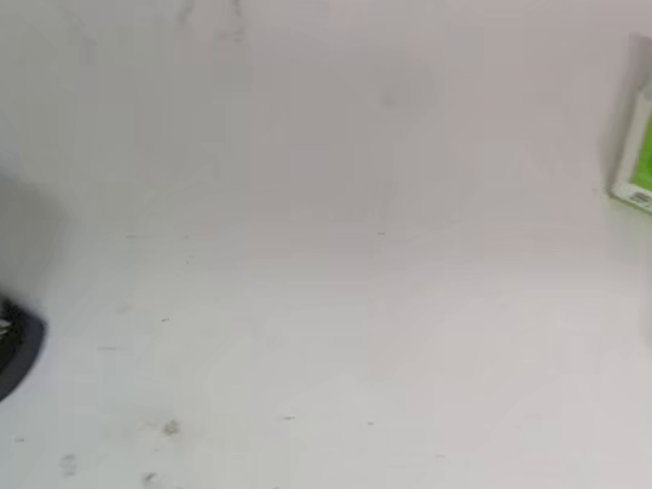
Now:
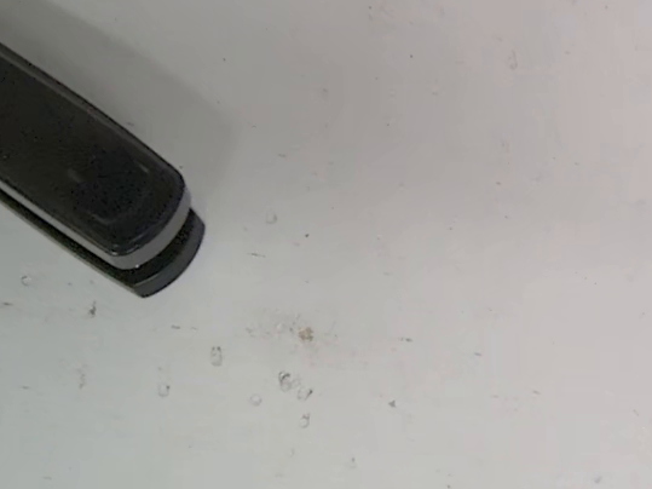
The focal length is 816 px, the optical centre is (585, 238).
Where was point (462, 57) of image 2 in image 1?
[330, 103]
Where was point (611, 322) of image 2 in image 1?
[521, 368]
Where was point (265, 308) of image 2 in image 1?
[121, 405]
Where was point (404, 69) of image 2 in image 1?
[265, 125]
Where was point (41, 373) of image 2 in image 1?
out of view
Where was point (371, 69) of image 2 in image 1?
[227, 130]
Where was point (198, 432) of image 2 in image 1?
out of view
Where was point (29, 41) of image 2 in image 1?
out of view
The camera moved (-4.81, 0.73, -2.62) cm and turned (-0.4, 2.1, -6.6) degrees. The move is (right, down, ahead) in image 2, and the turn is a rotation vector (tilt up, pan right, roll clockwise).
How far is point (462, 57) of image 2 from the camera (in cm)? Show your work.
In image 1: (330, 103)
Lens distortion: small, but non-square pixels can throw off triangulation
Estimated depth ≈ 31.3 cm
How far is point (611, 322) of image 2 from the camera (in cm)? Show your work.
In image 1: (521, 368)
Lens distortion: small, but non-square pixels can throw off triangulation
Estimated depth ≈ 31.6 cm
